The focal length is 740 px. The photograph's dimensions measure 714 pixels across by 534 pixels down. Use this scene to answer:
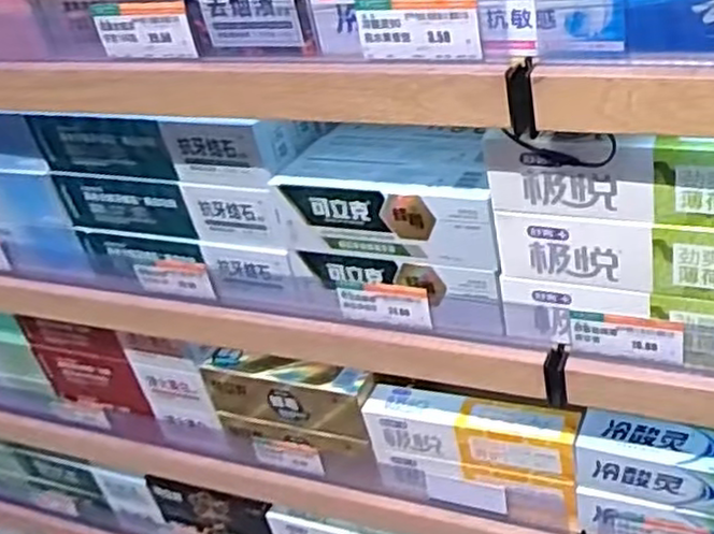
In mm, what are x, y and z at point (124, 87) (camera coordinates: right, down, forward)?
(-158, -129, 566)

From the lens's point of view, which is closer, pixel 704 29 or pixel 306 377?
pixel 704 29

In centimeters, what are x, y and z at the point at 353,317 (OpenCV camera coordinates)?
(0.2, 4.0, 62.4)

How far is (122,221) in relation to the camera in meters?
0.714

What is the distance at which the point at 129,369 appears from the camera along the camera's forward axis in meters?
0.874

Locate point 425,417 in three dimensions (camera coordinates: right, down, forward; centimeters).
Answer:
(6.6, 13.6, 69.1)

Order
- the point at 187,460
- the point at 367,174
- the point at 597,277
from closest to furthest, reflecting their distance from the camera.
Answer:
the point at 597,277
the point at 367,174
the point at 187,460

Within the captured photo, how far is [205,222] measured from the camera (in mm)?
661

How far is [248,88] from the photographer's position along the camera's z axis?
498mm

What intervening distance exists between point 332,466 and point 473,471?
15.5 centimetres

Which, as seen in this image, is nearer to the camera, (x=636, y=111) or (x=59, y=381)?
(x=636, y=111)

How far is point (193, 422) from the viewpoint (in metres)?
0.867

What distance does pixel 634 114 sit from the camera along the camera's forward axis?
379 mm

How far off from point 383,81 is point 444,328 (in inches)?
8.65

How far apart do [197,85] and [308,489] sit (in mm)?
519

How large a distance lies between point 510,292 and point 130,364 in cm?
46.6

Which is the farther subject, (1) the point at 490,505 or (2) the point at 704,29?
(1) the point at 490,505

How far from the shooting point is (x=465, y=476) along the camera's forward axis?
27.85 inches

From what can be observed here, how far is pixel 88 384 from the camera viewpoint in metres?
0.907

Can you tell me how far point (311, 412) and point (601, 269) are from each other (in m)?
0.369

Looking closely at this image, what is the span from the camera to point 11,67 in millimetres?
639

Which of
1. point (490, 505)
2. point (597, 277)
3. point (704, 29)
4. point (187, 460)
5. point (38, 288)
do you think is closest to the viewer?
point (704, 29)

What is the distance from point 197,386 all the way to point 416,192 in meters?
0.394
